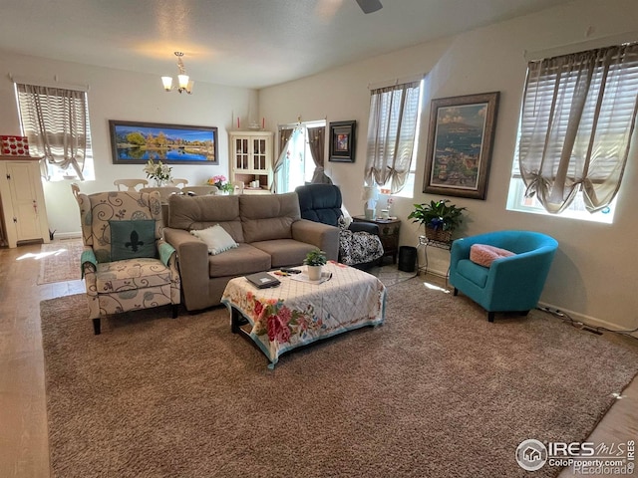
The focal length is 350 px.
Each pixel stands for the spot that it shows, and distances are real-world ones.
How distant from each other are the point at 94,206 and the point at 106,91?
3672mm

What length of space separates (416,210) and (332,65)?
2592 millimetres

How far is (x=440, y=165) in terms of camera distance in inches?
165

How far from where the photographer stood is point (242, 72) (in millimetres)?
5785

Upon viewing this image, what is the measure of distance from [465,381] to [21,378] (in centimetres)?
280

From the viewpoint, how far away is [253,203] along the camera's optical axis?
3.99 meters

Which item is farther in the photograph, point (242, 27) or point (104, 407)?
point (242, 27)

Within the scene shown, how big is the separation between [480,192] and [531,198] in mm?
484

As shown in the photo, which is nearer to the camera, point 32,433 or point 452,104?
point 32,433

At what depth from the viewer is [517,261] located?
2.96 m

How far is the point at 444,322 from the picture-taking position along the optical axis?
10.2 ft

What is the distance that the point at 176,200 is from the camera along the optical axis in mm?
3562

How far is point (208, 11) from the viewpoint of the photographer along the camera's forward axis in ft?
10.9

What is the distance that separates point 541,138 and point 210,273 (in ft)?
10.7

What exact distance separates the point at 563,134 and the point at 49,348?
177 inches

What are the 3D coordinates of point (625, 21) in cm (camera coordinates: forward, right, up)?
(276, 239, 170)

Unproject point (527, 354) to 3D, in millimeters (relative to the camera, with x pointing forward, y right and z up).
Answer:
(2629, 1551, -855)

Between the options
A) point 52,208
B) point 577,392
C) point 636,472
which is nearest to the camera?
point 636,472

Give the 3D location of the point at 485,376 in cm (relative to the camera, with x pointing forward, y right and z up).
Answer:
(233, 110, -91)

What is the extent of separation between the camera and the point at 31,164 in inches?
196

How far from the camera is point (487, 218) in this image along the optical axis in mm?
3842

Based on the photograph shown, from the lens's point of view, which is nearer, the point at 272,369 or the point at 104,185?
the point at 272,369

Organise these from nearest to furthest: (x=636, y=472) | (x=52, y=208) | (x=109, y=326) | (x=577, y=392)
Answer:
(x=636, y=472), (x=577, y=392), (x=109, y=326), (x=52, y=208)
